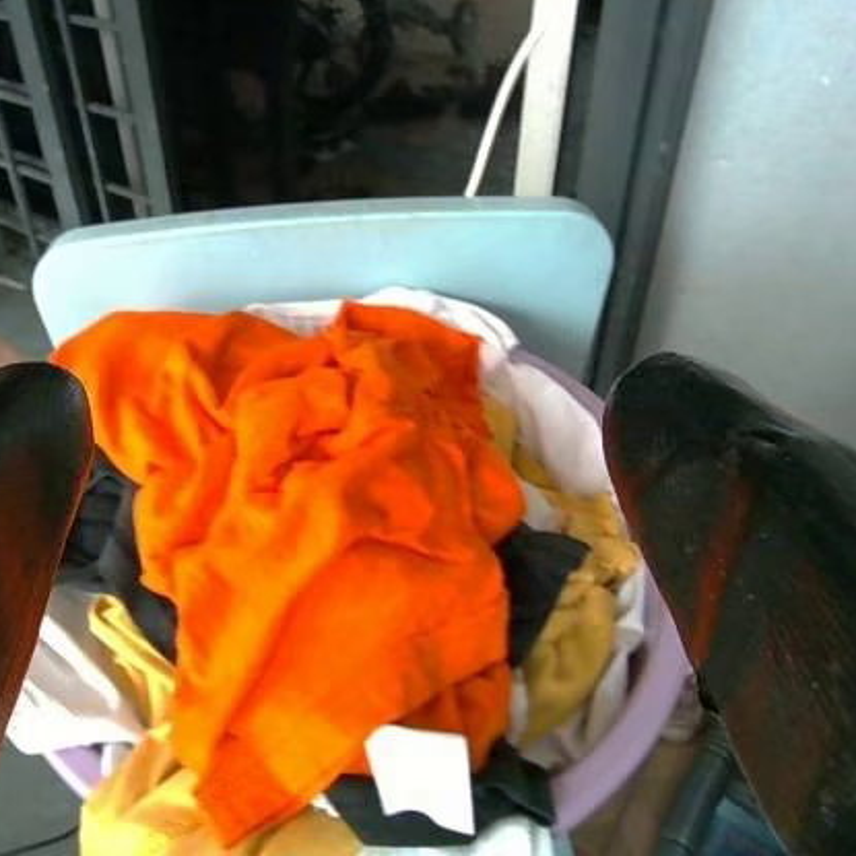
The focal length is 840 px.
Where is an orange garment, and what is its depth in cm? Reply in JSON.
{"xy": [326, 500], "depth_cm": 31.0}
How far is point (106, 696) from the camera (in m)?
0.34
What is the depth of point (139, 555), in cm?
34.7
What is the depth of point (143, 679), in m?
0.34
